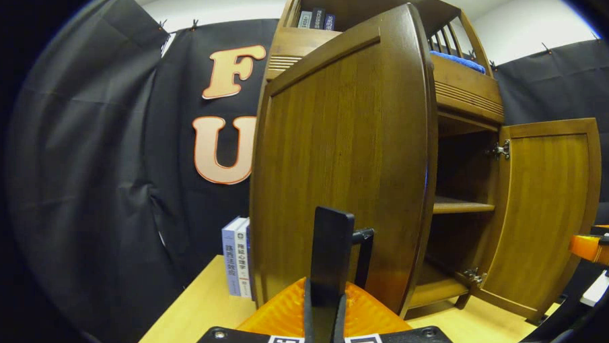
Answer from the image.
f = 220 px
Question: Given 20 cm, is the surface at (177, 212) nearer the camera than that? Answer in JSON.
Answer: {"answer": false}

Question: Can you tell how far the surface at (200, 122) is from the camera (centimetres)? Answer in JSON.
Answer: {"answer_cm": 43.0}

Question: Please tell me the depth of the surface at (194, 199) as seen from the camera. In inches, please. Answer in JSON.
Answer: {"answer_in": 17.3}

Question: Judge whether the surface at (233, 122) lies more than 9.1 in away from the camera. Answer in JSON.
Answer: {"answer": true}

